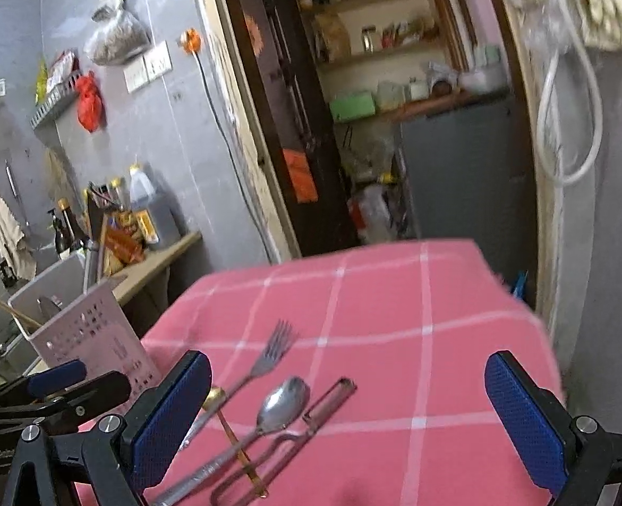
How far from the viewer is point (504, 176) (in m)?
0.956

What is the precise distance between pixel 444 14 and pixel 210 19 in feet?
4.660

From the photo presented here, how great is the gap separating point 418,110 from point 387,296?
0.911 metres

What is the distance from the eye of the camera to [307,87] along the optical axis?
1440 mm

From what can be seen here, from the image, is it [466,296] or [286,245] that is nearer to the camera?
[466,296]

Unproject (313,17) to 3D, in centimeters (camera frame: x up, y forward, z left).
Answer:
(142.6, 161.8, 2.7)

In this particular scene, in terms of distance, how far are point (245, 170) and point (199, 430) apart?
660mm

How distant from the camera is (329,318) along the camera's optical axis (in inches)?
13.28

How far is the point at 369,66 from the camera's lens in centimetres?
176.3

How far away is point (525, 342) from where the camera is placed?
8.21 inches

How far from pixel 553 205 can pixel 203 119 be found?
35.18 inches

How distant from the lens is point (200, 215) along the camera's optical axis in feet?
2.888

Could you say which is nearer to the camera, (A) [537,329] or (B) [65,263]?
(A) [537,329]

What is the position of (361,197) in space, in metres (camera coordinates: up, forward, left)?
(0.291, 1.684, -0.264)

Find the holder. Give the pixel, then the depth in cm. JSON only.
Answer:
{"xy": [83, 338], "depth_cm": 26.3}

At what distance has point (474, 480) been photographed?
0.132 meters

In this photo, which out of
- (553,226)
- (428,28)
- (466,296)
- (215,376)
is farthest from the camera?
(428,28)

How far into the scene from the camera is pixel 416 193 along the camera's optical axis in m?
1.065

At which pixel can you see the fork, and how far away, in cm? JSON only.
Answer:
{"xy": [258, 370], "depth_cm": 30.6}
